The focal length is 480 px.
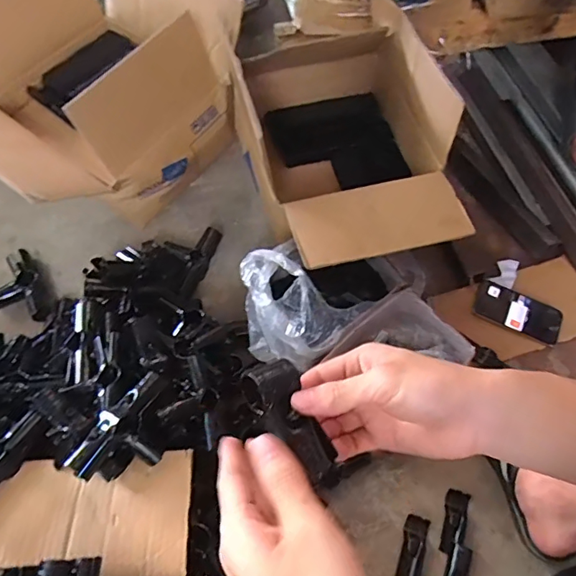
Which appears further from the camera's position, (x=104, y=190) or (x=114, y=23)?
(x=114, y=23)

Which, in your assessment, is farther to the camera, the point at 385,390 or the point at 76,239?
the point at 76,239

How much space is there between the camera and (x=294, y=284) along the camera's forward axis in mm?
684

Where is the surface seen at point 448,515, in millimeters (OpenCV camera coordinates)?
(226, 320, 659)

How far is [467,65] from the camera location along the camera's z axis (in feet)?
3.335

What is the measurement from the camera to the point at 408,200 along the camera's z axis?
29.03 inches

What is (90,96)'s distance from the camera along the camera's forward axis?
0.738 meters

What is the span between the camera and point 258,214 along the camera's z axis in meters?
0.916

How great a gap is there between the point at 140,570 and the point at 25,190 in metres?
0.517

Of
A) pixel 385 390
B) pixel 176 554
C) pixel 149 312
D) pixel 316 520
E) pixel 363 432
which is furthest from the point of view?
pixel 149 312

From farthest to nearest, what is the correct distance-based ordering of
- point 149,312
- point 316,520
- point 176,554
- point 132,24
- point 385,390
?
point 132,24 → point 149,312 → point 176,554 → point 385,390 → point 316,520

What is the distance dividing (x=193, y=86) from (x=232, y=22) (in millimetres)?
125

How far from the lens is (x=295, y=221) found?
73.4cm

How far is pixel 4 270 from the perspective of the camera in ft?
2.900

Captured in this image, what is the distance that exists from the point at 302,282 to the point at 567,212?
1.767 feet

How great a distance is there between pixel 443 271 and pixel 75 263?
2.112ft

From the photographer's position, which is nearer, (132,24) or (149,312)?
(149,312)

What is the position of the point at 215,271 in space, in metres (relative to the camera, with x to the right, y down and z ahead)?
(-0.126, -0.029, 0.861)

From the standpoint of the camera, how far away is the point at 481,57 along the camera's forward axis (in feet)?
3.343

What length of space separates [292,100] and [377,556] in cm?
86.1

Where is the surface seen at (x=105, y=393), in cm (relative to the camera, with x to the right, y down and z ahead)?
(-21.8, 12.8, 60.1)

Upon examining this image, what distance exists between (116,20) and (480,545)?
1126mm

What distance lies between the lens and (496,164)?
3.072 feet
